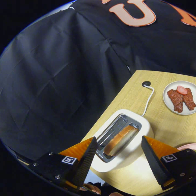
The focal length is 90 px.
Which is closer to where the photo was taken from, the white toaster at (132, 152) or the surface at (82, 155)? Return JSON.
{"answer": "surface at (82, 155)"}
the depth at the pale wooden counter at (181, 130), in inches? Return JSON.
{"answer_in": 7.9}
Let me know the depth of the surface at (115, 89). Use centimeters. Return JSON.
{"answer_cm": 99.3}
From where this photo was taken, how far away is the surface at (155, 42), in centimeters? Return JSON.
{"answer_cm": 42.6}
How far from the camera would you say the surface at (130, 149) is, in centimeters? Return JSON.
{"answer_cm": 15.4}
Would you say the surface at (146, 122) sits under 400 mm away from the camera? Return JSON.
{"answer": true}
